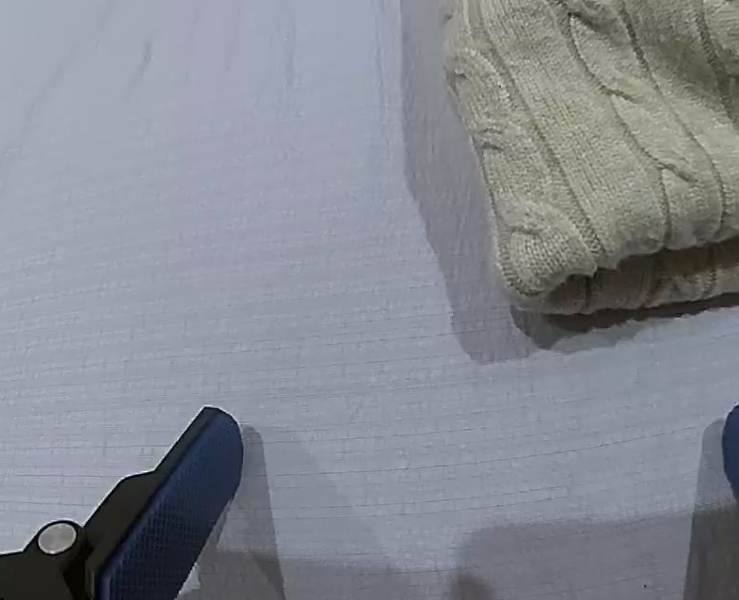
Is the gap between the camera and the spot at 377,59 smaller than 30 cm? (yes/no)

Yes

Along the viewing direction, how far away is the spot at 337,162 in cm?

About 15.5 cm

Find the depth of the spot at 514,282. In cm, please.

About 10.8 cm

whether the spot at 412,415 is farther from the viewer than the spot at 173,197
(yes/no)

No

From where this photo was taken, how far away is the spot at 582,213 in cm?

About 10.0 cm

